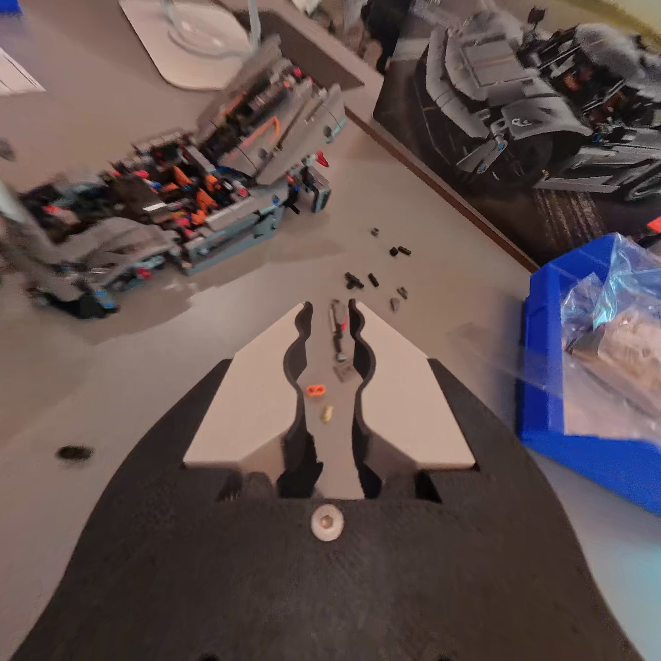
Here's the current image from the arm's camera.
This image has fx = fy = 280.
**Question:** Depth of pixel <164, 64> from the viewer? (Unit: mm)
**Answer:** ~370mm.

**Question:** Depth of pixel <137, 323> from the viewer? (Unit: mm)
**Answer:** ~222mm.

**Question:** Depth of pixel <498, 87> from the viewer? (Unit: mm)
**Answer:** ~325mm.

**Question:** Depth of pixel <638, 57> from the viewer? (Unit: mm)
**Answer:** ~247mm.

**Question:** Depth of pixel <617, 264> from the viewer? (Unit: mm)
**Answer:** ~265mm.

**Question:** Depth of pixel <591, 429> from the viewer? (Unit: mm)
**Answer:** ~225mm.

